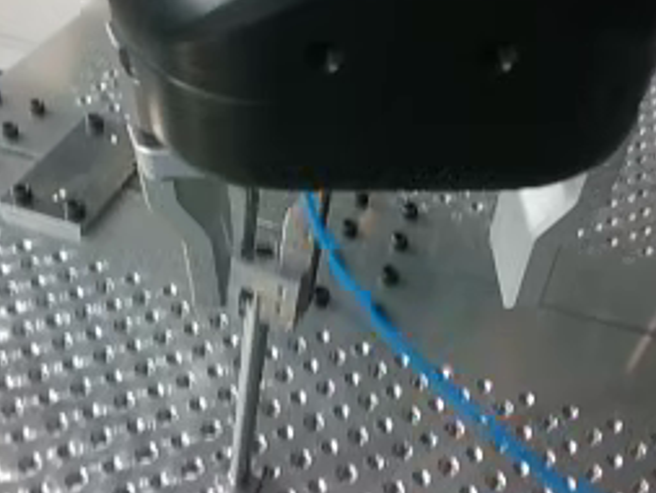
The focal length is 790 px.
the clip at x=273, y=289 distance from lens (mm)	233
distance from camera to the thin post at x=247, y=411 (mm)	280
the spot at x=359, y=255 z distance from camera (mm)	430
